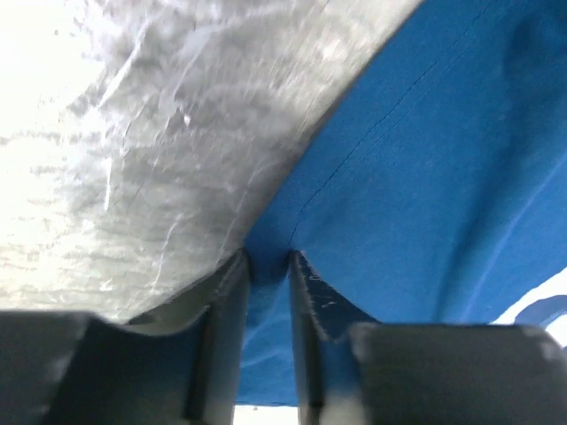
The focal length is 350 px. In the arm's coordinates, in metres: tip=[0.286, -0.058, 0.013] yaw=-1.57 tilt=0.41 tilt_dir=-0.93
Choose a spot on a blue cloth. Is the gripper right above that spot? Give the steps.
Blue cloth: pixel (423, 203)
Spot straight below the gripper: (268, 255)
Offset right in the picture ≈ 0.074 m
Offset up in the picture ≈ 0.013 m
Picture right, in the arm's axes = (cos(yaw), sin(yaw)) = (cos(-1.57), sin(-1.57)) = (0.001, -1.000)
Picture up, in the arm's axes = (-sin(yaw), cos(yaw)) = (1.000, 0.001)
Move = offset right · picture right + offset up · picture up = 0.074 · (0.001, -1.000) + 0.013 · (1.000, 0.001) = (0.013, -0.074) m
New position = tip + move = (0.286, -0.058) + (0.013, -0.074) = (0.299, -0.132) m
Length of the move = √(0.013² + (-0.074)²) = 0.075 m
Lined up (within 0.02 m)? 0.075 ≥ 0.02, so no
